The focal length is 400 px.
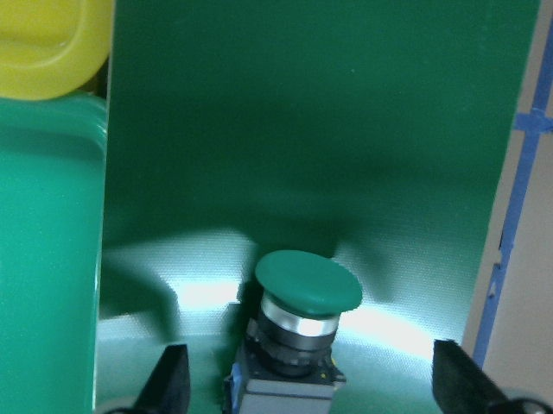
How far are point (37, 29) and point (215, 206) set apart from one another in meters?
0.125

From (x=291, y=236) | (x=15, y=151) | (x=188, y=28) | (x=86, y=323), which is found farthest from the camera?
(x=86, y=323)

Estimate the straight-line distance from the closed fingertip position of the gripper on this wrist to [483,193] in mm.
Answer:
94

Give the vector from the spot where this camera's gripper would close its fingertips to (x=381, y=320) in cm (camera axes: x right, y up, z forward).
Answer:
(3.1, 1.1, 0.6)

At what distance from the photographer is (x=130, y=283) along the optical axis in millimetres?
147

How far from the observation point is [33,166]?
0.642 ft

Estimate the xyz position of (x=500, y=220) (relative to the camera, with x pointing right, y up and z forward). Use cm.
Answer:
(13.9, -0.8, 25.0)

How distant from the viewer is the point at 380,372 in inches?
6.77

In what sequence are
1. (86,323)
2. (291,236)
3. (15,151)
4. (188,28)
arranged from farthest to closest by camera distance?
(86,323) → (15,151) → (291,236) → (188,28)

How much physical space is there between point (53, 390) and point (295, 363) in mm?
163

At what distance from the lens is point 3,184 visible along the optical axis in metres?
0.195

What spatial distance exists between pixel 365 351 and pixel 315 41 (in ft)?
0.407

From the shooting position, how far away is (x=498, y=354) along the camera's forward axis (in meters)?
0.273

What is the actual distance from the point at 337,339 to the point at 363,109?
0.303 feet

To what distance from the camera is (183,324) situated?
0.505ft

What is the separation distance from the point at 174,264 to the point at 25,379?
14.2 centimetres

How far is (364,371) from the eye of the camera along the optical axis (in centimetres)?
17.1

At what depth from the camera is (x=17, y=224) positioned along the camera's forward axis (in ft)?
0.657

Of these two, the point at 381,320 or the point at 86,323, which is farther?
the point at 86,323

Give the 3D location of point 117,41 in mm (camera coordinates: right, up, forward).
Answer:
(-52, 54, 130)

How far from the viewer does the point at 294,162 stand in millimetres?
147

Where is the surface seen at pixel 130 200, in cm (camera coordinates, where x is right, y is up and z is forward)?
(-5.2, 0.2, 14.1)

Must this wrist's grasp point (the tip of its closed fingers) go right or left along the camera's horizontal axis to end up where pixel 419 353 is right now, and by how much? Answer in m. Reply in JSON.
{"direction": "right", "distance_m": 0.049}

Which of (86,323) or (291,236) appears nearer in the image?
(291,236)

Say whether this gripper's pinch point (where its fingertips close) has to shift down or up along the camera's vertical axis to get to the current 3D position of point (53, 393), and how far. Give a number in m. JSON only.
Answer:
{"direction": "down", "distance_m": 0.046}

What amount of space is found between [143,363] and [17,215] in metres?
0.106

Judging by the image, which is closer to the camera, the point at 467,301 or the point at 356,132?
the point at 356,132
